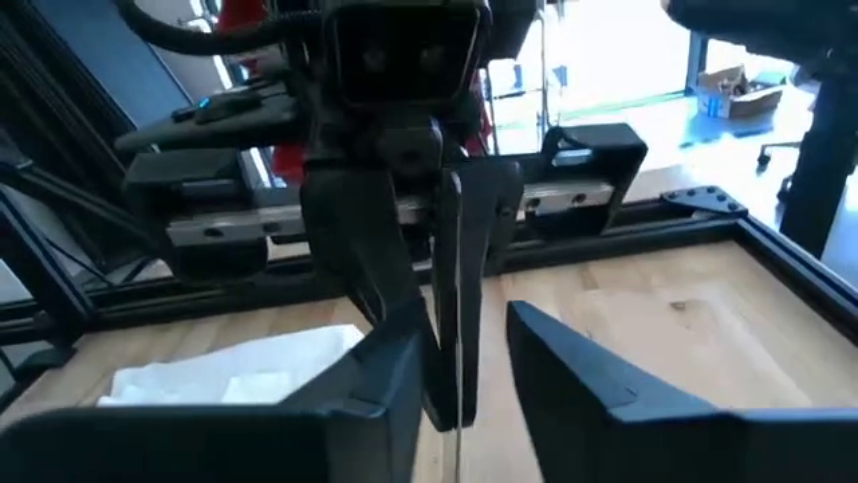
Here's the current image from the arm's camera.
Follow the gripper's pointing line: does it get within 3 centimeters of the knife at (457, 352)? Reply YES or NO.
YES.
